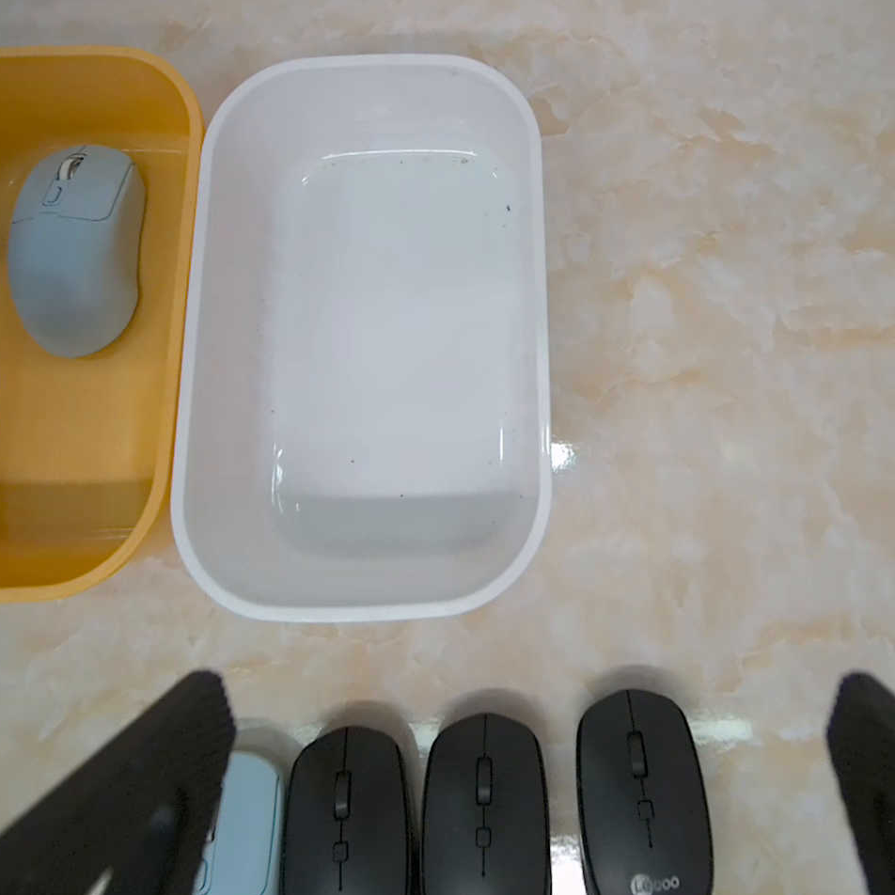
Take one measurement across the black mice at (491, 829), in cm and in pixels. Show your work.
Physical size ≈ 5.6 cm
Edge pixels: (422, 829), (548, 829)
Size in the image = 548 − 422 = 126 px
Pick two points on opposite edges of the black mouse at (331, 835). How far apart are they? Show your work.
Physical size ≈ 5.7 cm
Edge pixels: (283, 835), (413, 835)
Size in the image = 413 − 283 = 130 px
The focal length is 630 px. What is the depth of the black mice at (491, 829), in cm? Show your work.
Depth = focal length × physical size ÷ size in the image = 630 × 5.6 ÷ 126 = 28.0 cm
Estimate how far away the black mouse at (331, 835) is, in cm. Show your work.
Depth = focal length × physical size ÷ size in the image = 630 × 5.7 ÷ 130 = 27.6 cm
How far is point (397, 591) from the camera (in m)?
0.282
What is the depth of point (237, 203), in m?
0.323
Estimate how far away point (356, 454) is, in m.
0.335
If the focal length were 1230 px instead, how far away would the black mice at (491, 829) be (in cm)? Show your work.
Depth = focal length × physical size ÷ size in the image = 1230 × 5.6 ÷ 126 = 54.7 cm
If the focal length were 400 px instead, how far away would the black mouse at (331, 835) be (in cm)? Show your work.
Depth = focal length × physical size ÷ size in the image = 400 × 5.7 ÷ 130 = 17.5 cm
